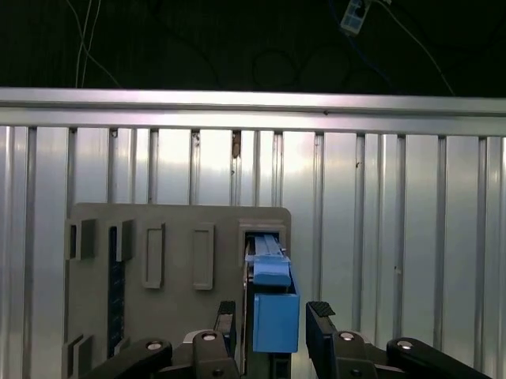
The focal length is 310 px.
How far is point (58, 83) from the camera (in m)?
1.144
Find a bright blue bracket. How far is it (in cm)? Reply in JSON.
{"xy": [274, 309], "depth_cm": 14.1}
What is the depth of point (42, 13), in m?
1.143
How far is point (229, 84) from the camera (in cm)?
112.8
